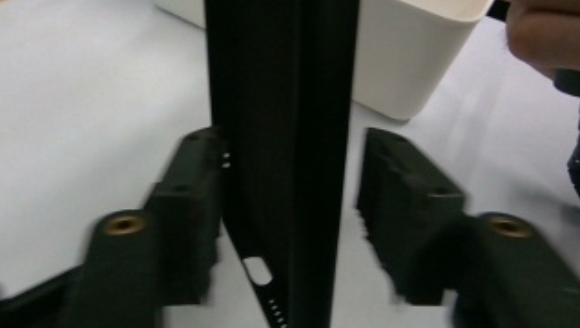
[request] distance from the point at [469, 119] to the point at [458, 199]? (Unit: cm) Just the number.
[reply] 28.0
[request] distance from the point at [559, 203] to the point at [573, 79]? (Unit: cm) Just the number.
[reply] 17.1
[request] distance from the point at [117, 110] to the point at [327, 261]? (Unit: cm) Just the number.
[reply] 23.0
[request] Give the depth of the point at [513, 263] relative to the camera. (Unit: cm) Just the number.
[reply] 6.4
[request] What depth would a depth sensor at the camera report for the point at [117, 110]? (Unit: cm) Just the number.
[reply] 27.6
